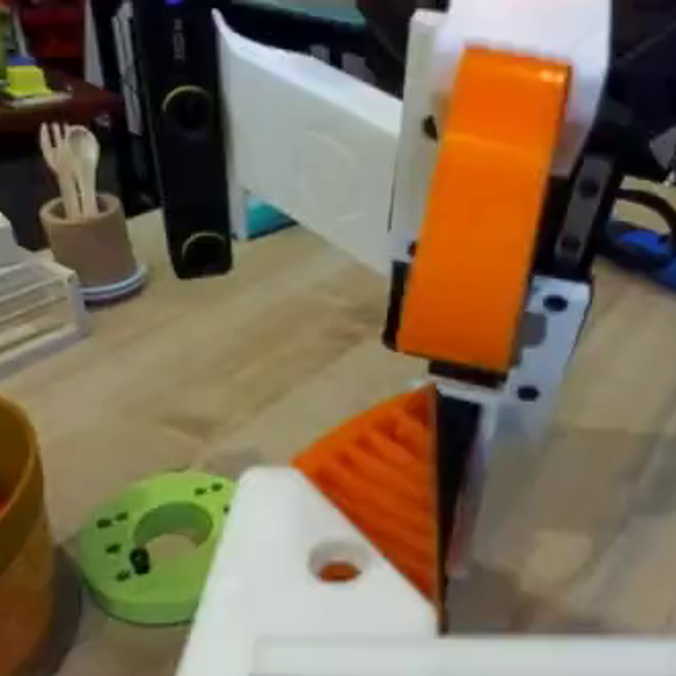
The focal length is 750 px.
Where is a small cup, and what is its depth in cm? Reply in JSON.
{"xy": [89, 242], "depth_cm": 56.2}
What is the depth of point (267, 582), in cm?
10.2
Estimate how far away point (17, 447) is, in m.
0.322
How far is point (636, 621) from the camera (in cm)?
36.7
